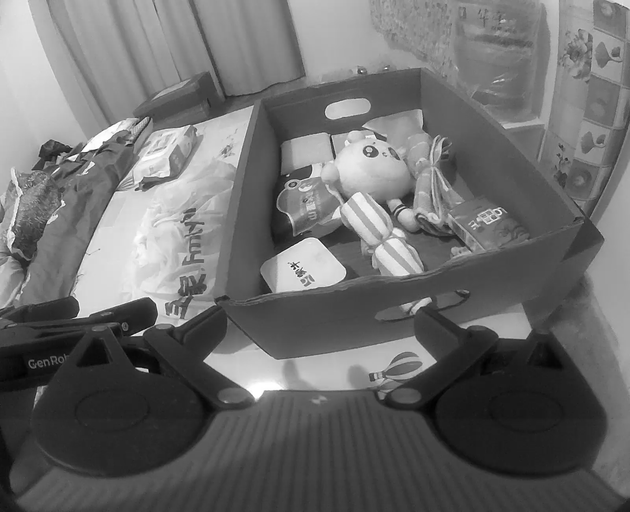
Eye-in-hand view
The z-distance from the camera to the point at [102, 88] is 1.9 m.
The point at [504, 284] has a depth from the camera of 0.2 m.
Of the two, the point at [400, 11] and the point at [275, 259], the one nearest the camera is the point at [275, 259].
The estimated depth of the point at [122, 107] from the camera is 2.1 m.
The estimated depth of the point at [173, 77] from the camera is 2.0 m.
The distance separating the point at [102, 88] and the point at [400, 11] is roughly 2.5 m.
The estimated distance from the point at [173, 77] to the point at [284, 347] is 2.6 m.
